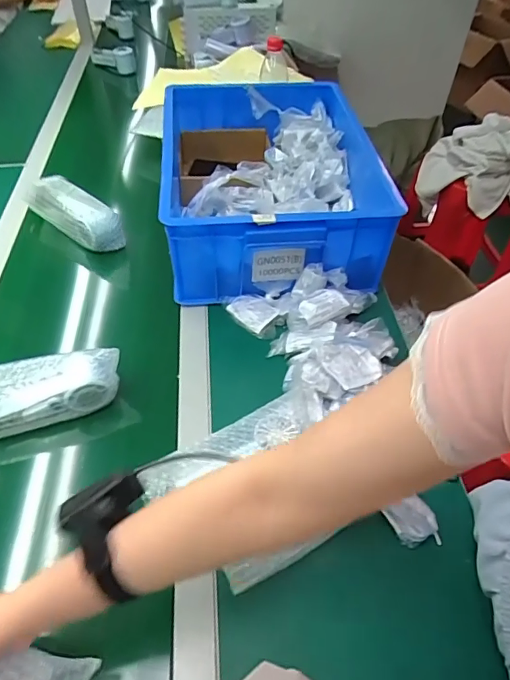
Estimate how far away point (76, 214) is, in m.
0.813
